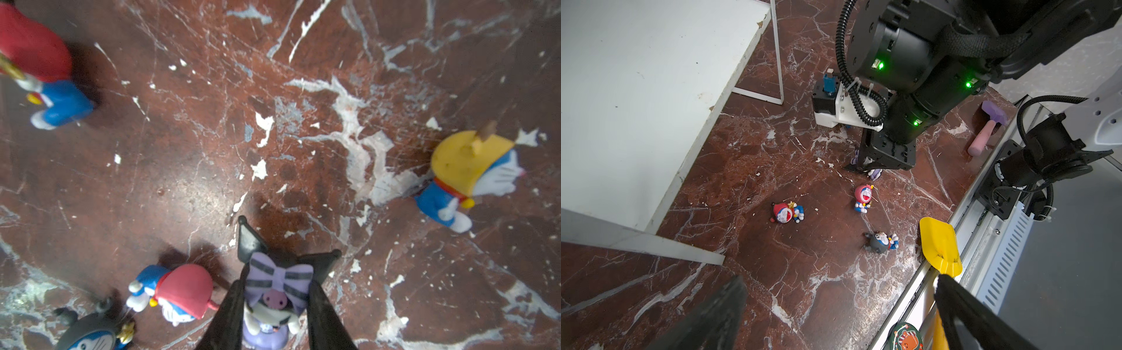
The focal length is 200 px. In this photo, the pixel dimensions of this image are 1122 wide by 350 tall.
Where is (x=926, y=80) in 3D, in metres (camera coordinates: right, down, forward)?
(0.081, -0.083, 0.186)

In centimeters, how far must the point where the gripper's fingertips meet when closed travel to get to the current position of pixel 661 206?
14.4

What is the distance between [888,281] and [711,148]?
1.172ft

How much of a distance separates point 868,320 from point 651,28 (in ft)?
1.379

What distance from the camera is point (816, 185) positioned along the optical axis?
1.131 ft

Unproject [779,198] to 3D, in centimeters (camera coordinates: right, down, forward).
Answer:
(-10.0, 3.8, 32.4)

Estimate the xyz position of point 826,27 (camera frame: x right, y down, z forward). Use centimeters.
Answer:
(-3.9, -36.8, 52.9)

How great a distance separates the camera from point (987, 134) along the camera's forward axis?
0.439 metres

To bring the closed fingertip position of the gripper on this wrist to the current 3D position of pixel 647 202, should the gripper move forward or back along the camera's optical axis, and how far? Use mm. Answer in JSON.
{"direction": "forward", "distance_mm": 48}

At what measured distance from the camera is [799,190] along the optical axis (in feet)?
1.101

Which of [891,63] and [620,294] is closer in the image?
[891,63]

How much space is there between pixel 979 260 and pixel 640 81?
0.504 metres

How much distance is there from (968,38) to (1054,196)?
0.495 m

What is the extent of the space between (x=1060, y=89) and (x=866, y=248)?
2.186 feet

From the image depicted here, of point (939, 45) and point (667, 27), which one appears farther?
point (667, 27)

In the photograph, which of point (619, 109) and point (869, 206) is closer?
point (619, 109)

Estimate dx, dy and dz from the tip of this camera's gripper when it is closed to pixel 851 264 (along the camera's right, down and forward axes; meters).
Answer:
(0.017, 0.080, 0.210)

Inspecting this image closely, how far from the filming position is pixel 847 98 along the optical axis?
23.6 centimetres

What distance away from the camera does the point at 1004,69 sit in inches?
5.82

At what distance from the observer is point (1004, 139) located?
47.5 centimetres

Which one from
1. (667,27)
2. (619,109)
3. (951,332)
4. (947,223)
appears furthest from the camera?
(947,223)

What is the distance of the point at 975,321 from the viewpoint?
68mm

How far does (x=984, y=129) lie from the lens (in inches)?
17.70

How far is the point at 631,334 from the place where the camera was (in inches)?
9.08

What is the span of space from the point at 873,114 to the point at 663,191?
21.0cm

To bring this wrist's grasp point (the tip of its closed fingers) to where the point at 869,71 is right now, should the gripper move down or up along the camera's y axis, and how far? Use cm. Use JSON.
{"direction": "up", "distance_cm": 13.0}

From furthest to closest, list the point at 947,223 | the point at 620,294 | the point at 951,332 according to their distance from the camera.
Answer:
the point at 947,223, the point at 620,294, the point at 951,332
